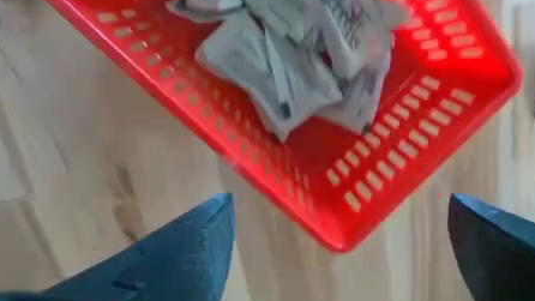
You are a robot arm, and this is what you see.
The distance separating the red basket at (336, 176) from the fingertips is 96 mm.
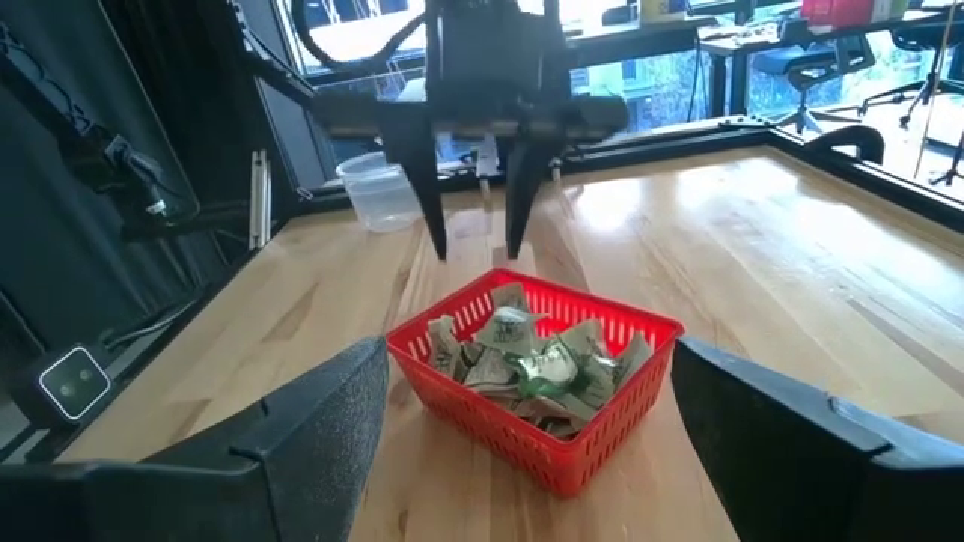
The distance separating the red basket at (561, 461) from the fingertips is 141 mm.
